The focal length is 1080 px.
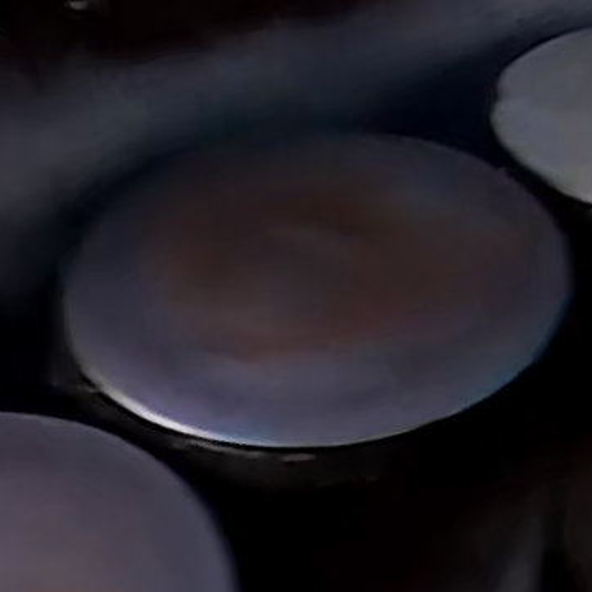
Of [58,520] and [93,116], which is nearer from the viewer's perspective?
[58,520]

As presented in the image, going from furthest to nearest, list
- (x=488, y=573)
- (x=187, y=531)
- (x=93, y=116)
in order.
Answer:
(x=93, y=116) → (x=488, y=573) → (x=187, y=531)

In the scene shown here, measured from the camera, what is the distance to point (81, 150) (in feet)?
3.131

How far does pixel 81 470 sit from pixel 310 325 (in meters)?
0.183

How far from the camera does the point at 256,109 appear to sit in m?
1.047

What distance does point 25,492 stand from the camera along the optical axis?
67.6cm

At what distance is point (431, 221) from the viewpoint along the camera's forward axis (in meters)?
0.857

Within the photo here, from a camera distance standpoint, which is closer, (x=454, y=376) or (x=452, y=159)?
(x=454, y=376)

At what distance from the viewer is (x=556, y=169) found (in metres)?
0.928

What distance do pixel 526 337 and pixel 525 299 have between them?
37 millimetres

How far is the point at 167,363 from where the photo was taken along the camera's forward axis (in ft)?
2.368

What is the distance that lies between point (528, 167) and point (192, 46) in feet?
1.074

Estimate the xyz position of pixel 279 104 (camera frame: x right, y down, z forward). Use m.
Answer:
(-0.015, -0.186, 1.053)

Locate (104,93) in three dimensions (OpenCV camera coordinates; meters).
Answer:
(-0.168, -0.179, 0.964)

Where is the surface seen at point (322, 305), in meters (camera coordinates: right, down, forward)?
(0.019, 0.007, 0.771)

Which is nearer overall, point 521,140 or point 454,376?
point 454,376

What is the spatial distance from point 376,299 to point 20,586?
315 millimetres

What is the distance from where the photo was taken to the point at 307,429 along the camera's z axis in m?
0.697

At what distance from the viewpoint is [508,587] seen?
35.27 inches

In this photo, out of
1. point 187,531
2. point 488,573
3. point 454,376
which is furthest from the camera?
point 488,573

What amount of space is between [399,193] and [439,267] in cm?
13.0

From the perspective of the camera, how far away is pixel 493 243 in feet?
2.683

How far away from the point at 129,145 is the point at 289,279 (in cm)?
26.7
